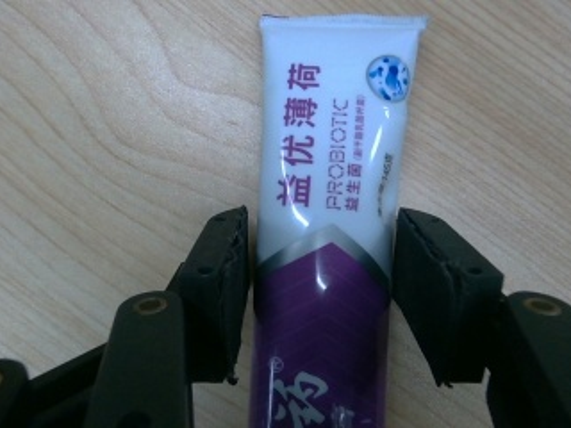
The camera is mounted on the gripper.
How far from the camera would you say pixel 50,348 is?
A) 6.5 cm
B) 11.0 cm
B)
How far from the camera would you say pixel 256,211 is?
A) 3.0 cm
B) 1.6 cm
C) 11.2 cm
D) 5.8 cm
C)
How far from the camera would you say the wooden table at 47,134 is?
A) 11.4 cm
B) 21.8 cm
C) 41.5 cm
A)
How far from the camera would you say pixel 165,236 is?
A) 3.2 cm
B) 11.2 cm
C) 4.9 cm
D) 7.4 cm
B)
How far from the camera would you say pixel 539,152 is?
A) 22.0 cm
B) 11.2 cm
B)
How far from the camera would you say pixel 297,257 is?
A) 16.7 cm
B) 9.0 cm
B)
